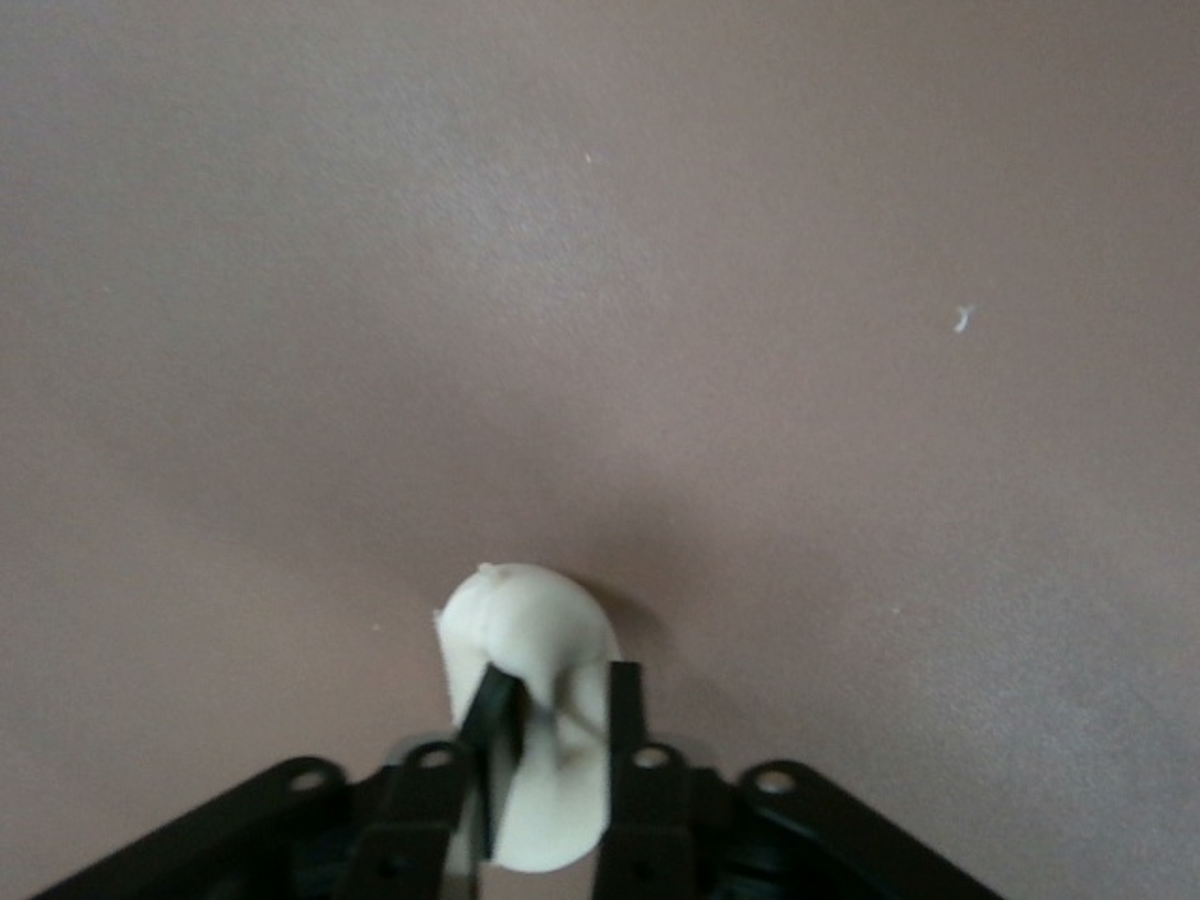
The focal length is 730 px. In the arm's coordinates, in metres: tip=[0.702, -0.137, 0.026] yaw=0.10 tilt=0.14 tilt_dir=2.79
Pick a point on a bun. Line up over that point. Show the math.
Bun: at (529, 647)
Going straight down, the gripper lands at: (560, 732)
Error right in the image ≈ -0.003 m
Error up in the image ≈ 0.023 m
Image right, in the arm's axes = (cos(yaw), sin(yaw)) = (cos(0.10), sin(0.10)) = (0.995, 0.100)
Image up, in the arm's axes = (-sin(yaw), cos(yaw)) = (-0.100, 0.995)
Move = error right * image right + error up * image up = -0.003 * (0.995, 0.100) + 0.023 * (-0.100, 0.995) = (-0.005, 0.023) m
New position = tip + move = (0.702, -0.137) + (-0.005, 0.023) = (0.697, -0.114) m
Length of the move = sqrt((-0.005)^2 + 0.023^2) = 0.024 m
Lined up to begin with (within 0.02 m)? 0.024 >= 0.02, so no
